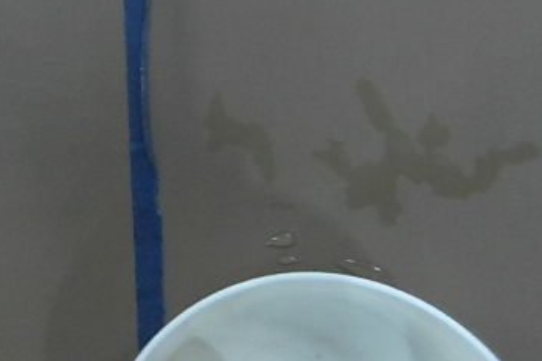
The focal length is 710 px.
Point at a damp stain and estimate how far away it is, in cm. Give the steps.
Position in the image: (229, 131)
Endpoints: (205, 116), (275, 166)
Size in pixels = sqrt((275 - 205)^2 + (166 - 116)^2) = 86 px
Physical size ≈ 2.9 cm
Distance = focal length * physical size / size in pixels = 710 * 2.9 / 86 = 23.9 cm
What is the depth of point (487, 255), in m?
0.23
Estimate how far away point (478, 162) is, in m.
0.23
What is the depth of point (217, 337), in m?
0.23
